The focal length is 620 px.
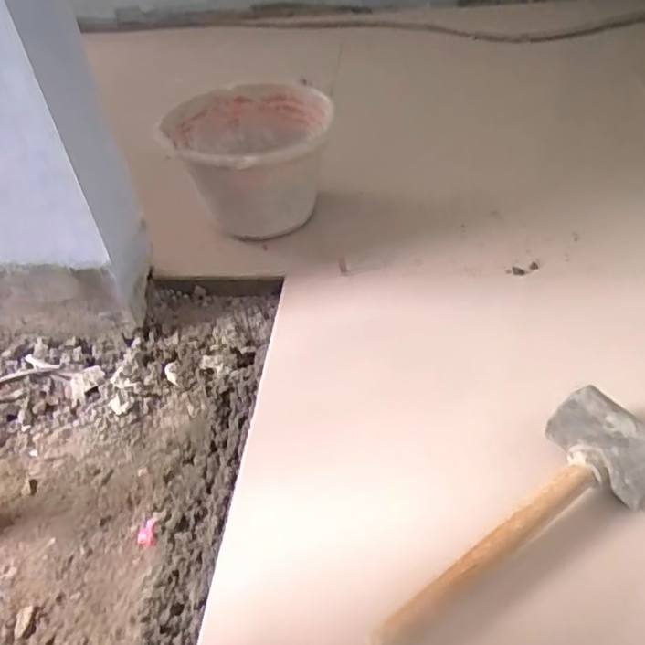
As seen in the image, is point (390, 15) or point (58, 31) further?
point (390, 15)

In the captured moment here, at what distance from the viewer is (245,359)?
765mm

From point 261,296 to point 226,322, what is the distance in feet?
0.244

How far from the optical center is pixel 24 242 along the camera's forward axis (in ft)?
2.306

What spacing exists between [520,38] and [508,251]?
0.815m

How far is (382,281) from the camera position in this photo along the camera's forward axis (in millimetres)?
811

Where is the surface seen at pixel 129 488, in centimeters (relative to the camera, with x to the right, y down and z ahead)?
(-20.9, 18.0, 66.7)

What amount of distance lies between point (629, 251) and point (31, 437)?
2.621 feet

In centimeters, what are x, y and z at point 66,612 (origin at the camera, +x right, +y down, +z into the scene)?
(-23.9, 27.0, 57.3)

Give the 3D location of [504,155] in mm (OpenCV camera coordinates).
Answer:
(462, -422, 1558)

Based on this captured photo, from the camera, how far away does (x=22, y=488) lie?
0.669 m

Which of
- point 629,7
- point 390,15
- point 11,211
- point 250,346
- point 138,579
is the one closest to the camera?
point 138,579

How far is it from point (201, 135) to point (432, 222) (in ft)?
1.213

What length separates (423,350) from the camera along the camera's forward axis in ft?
2.291

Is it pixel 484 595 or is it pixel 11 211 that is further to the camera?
pixel 11 211

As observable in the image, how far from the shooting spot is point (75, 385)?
76.5cm

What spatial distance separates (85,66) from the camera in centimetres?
80.9

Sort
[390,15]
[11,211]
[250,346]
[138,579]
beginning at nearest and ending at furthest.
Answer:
[138,579] → [11,211] → [250,346] → [390,15]

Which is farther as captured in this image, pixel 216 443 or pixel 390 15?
pixel 390 15

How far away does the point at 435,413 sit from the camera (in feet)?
2.128

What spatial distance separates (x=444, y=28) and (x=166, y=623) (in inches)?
55.08

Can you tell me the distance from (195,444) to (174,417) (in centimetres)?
4.9

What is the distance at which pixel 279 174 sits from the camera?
75.2cm
